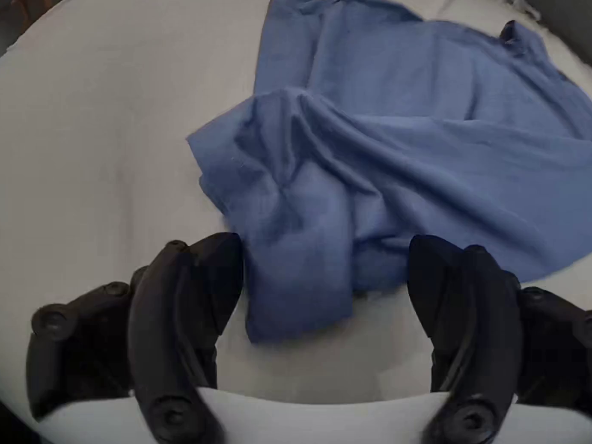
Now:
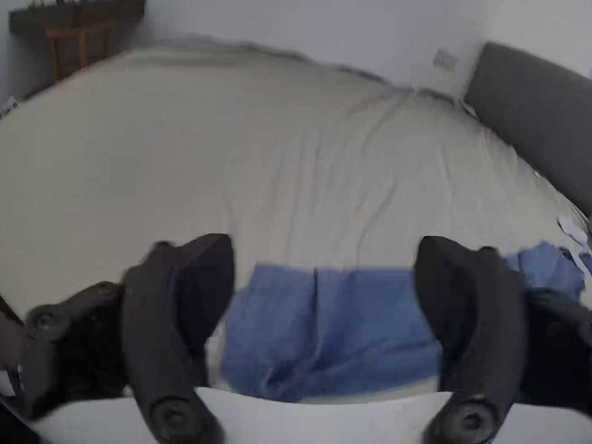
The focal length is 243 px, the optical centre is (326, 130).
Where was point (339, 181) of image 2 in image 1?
[412, 108]
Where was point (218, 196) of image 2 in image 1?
[122, 179]
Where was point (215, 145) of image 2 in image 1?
[152, 59]
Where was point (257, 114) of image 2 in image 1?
out of view
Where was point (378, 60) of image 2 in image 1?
out of view
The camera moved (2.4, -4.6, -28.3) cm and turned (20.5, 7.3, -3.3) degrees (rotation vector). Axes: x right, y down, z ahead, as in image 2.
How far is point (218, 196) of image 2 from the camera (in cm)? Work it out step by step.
In image 1: (122, 179)
Lens distortion: too large to triangulate
Estimated depth ≈ 37.3 cm
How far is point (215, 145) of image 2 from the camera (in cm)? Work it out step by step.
In image 1: (152, 59)
Lens distortion: too large to triangulate
Estimated depth ≈ 48.8 cm
